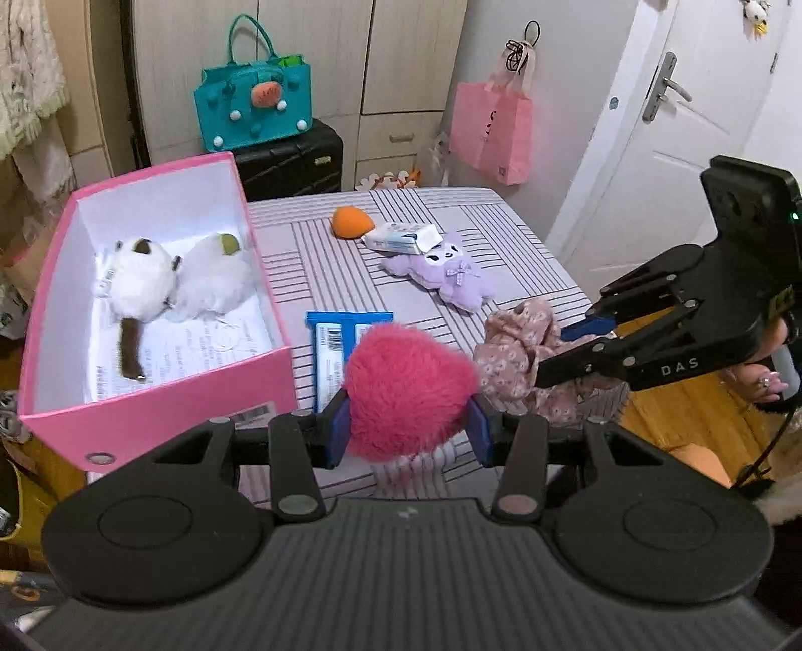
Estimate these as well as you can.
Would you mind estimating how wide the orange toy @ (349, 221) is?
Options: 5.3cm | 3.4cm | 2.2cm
5.3cm
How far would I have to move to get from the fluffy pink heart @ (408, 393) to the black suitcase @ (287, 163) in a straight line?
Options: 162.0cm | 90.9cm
90.9cm
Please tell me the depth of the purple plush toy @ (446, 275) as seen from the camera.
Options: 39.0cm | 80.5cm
39.0cm
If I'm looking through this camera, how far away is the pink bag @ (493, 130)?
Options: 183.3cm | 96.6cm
96.6cm
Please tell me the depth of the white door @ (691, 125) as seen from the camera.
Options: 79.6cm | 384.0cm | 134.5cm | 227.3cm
79.6cm
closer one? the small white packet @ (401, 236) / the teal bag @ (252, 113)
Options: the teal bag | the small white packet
the small white packet
